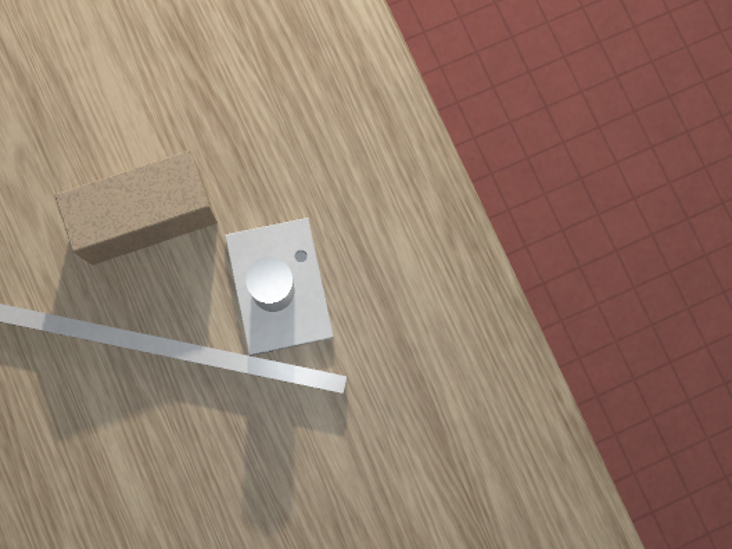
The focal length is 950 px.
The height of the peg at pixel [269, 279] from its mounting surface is 5cm.
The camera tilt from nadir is 9 degrees.
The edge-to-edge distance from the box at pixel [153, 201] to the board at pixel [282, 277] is 1cm.
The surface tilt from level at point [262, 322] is 0 degrees.
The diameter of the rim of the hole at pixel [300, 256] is 1cm.
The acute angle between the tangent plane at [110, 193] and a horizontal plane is 0 degrees.
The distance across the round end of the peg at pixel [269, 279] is 3cm.
